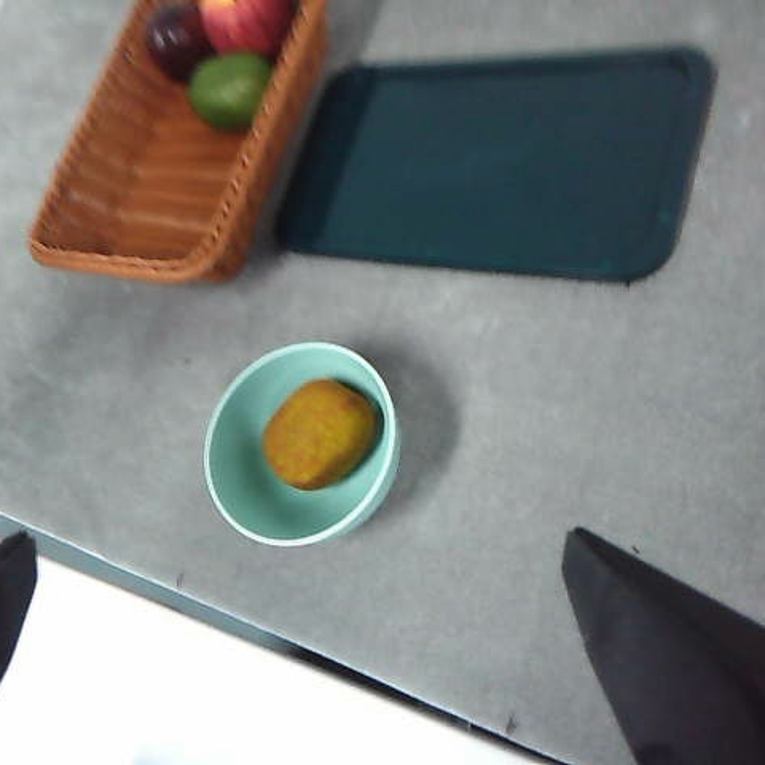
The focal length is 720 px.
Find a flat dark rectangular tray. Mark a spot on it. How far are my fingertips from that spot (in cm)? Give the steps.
Where the fingertips would meet: at (305, 552), depth ~ 12.3 cm
Flat dark rectangular tray: at (502, 160), depth ~ 47.4 cm
Forward = object depth - fingertip depth = 47.4 - 12.3 = 35.1 cm
Right of the fingertips ~ 13.2 cm
Down from the fingertips ~ -17.4 cm
Total distance = sqrt(forward**2 + right**2 + down**2) = sqrt(35.1**2 + 13.2**2 + (-17.4)**2) = 41.3 cm
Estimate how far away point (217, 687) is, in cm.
44.0
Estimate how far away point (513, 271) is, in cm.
44.3
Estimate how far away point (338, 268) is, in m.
0.507
